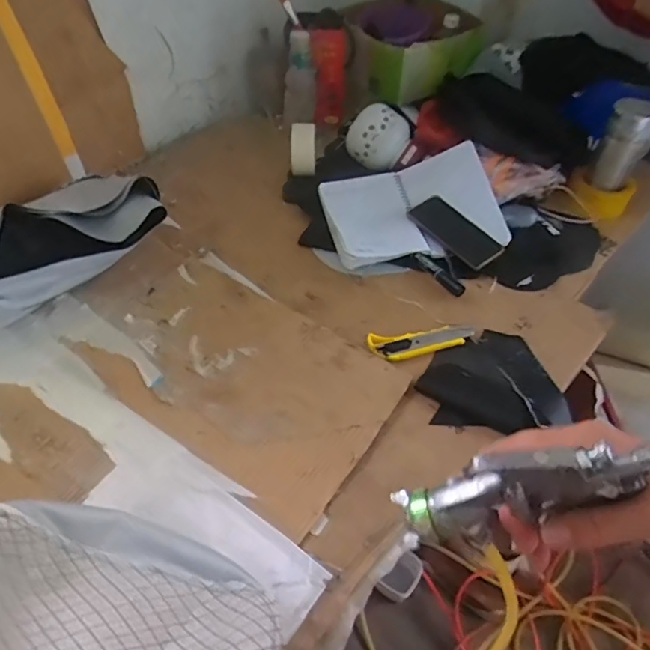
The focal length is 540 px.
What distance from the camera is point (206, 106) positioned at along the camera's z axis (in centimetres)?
113.2

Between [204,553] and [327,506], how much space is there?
0.150 metres

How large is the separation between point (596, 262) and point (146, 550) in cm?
79.0

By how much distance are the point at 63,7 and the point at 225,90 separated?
1.217ft

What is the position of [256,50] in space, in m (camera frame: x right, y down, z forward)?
(-0.137, -0.549, 1.084)

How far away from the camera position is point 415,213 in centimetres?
93.0

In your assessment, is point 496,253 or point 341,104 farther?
point 341,104

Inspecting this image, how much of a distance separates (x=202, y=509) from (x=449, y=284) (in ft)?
1.536

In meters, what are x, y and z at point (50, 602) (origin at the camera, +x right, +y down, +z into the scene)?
(-0.246, 0.249, 0.485)

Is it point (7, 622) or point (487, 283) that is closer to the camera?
point (7, 622)

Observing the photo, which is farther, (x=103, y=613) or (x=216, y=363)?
(x=216, y=363)

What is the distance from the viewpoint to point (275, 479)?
64.3 centimetres

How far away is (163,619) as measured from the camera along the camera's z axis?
0.493 m

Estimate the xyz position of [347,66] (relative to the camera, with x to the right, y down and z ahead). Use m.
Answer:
(0.046, -0.519, 1.086)

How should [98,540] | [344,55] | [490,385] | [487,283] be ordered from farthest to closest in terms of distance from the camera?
[344,55], [487,283], [490,385], [98,540]

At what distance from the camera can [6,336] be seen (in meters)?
0.783

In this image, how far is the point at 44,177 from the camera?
2.948ft

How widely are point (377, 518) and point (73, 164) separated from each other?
0.772 meters

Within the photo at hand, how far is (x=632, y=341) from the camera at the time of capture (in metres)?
1.283

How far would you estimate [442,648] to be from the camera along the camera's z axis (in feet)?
3.821

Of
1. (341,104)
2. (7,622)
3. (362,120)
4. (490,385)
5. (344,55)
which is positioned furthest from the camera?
(341,104)

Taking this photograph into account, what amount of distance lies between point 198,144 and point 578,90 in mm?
720

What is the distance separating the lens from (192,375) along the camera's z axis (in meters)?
0.737
